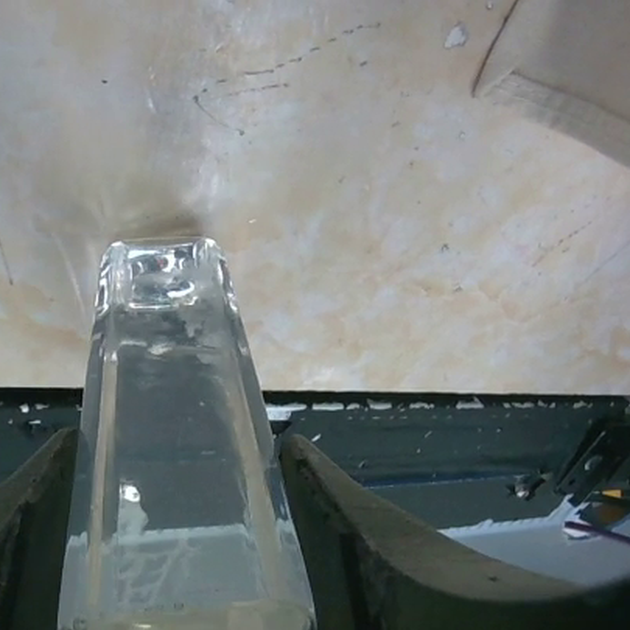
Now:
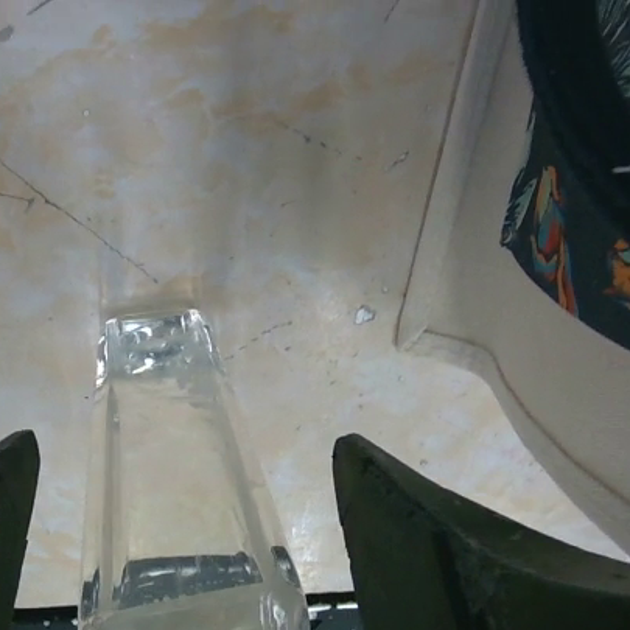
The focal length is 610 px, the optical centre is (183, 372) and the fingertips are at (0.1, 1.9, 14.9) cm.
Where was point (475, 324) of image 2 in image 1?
[573, 67]
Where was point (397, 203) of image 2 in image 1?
out of view
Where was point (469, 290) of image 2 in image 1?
[581, 20]
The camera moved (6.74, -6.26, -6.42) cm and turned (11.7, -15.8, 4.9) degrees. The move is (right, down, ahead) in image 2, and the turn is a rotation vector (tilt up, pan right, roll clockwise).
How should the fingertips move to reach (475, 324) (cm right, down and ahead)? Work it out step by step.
In image 1: (573, 67)
Lens distortion: small
Corrected for the turn = (573, 67) rotated by (-11.7, 15.8, -4.9) degrees = (781, 115)
Parallax in x = 781 − 475 = 306 px
Pixels from centre = 781 − 183 = 598 px
Depth = (focal length × move right − pixels from centre × move ahead) / parallax = (610 × 6.74 − 598 × (-6.42)) / 306 = (4111.4 − (-3839.16)) / 306 = 7950.56 / 306 = 26.0 cm
Right of the camera = (x − centre x) × depth / focal length = (475 − 183) × 26.0 / 610 = 12.4 cm
Down from the camera = (y − centre y) × depth / focal length = (324 − 372) × 26.0 / 610 = -2.0 cm
Offset = (right, down, depth) − fingertips = (12.4, -2.0, 26.0) − (0.1, 1.9, 14.9) = (12.3, -3.9, 11.1) cm
If I closed now, would that point be between the fingertips? no
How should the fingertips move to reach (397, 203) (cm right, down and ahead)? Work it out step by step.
In image 1: out of view, so can't triangulate
Depth by eye ≈ 24.5 cm
Right of the camera ≈ 8.7 cm
Down from the camera ≈ -6.9 cm
Offset = (right, down, depth) − fingertips = (8.7, -6.9, 24.5) − (0.1, 1.9, 14.9) = (8.6, -8.8, 9.6) cm
If I closed now, would that point be between the fingertips? no
